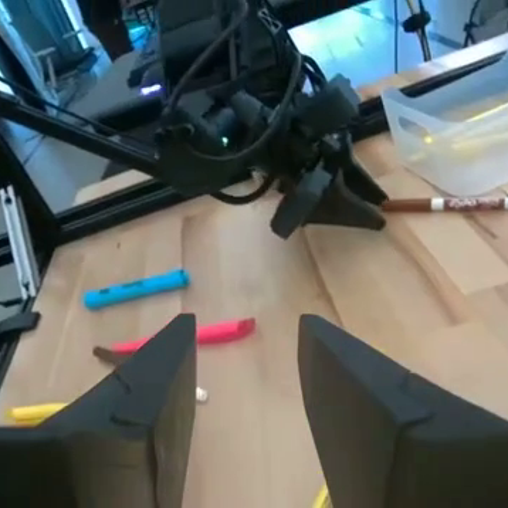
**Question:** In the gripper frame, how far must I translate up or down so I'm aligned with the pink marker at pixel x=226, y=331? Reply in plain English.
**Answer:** The up/down offset of the pink marker at pixel x=226, y=331 from the tool axis, in the gripper frame, is 143 mm down.

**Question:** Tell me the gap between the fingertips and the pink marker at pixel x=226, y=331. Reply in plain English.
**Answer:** The gap between the jaw tips and the pink marker at pixel x=226, y=331 is about 287 mm.

